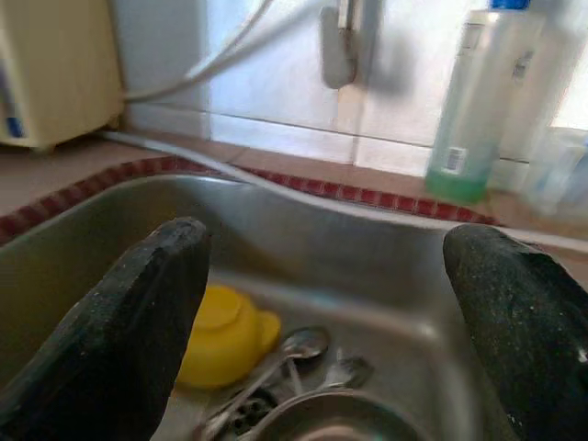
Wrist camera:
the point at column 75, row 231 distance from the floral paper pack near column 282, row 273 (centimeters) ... not in view
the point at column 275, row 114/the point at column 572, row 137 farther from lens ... point at column 275, row 114
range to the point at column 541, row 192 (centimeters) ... 35.2
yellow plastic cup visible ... YES
